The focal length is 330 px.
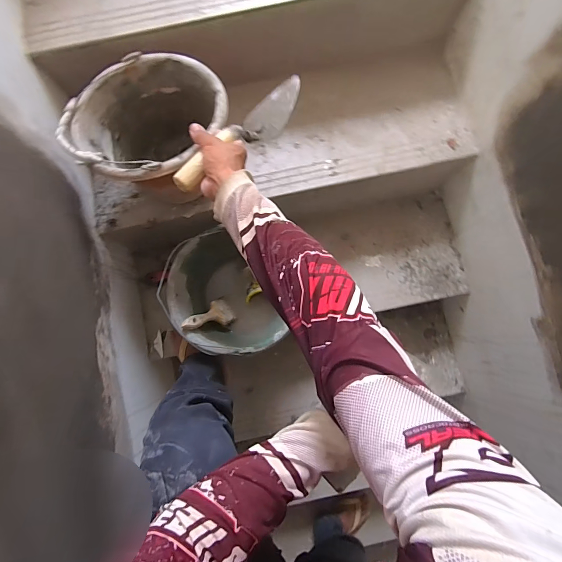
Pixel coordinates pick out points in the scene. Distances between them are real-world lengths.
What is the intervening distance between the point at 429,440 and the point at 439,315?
0.871 m

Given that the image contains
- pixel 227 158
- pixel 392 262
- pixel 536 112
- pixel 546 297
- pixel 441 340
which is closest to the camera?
pixel 227 158

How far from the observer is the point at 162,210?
0.688 m

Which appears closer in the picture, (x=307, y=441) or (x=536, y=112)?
(x=307, y=441)

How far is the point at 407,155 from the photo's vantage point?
0.715 metres

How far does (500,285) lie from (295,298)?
0.613 metres

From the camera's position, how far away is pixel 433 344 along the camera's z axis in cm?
101.0

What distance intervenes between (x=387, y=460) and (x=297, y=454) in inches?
5.87

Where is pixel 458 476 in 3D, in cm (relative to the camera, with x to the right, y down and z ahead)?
(11.0, 12.2, 20.8)

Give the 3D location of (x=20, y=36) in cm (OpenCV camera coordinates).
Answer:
(-45.0, -42.3, 56.4)

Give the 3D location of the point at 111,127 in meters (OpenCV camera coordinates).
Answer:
(-0.319, -0.288, 0.617)

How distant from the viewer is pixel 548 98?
539mm

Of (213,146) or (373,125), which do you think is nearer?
(213,146)

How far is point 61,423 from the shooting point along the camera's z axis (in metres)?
0.460

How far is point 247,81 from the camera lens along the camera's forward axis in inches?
27.14

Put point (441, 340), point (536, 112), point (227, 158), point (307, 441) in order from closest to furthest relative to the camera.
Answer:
point (307, 441) → point (227, 158) → point (536, 112) → point (441, 340)

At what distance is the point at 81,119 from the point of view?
1.853ft

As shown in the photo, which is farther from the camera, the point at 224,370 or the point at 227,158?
the point at 224,370

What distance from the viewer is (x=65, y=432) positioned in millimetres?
467

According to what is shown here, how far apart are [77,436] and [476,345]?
90.5cm

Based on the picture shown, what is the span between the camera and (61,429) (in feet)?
1.506

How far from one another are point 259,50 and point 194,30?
0.126m

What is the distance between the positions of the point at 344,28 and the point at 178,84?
0.353 m
